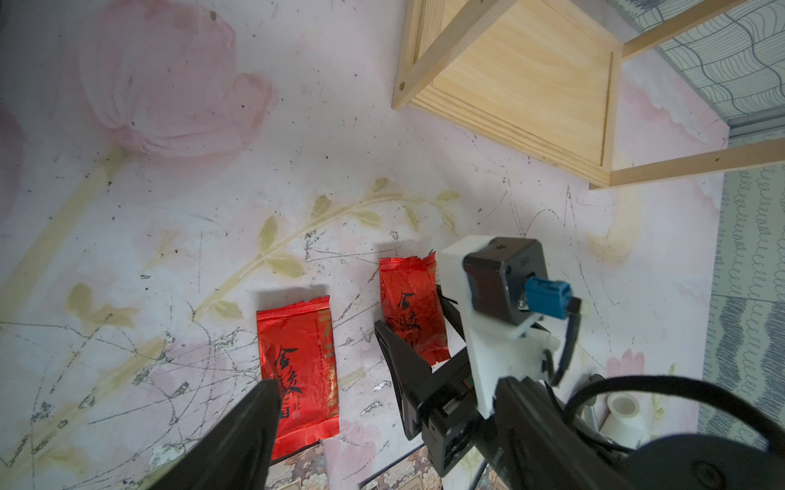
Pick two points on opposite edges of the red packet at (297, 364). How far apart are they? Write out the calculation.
Real span ≈ 10.2 cm
Opposite edges: (292, 305), (305, 446)
Span in pixels = √((305 − 292)² + (446 − 305)²) = 142 px
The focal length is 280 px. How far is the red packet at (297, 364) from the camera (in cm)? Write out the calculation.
Distance = focal length × real span ÷ span in pixels = 280 × 10.2 ÷ 142 = 20.1 cm
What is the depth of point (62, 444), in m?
0.17
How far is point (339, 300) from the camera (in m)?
0.24
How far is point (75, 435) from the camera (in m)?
0.17
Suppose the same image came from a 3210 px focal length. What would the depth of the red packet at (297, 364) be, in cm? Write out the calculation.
Distance = focal length × real span ÷ span in pixels = 3210 × 10.2 ÷ 142 = 230.6 cm
